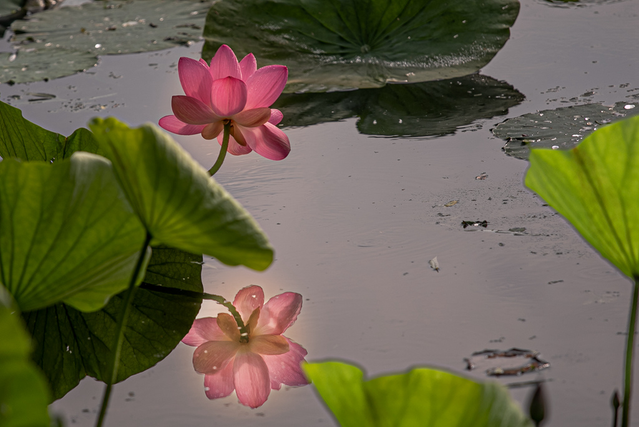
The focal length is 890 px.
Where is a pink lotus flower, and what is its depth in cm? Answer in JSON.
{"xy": [231, 104], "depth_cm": 131.5}
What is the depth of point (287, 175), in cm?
159.9
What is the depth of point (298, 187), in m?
1.546
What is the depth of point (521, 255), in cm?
128.2
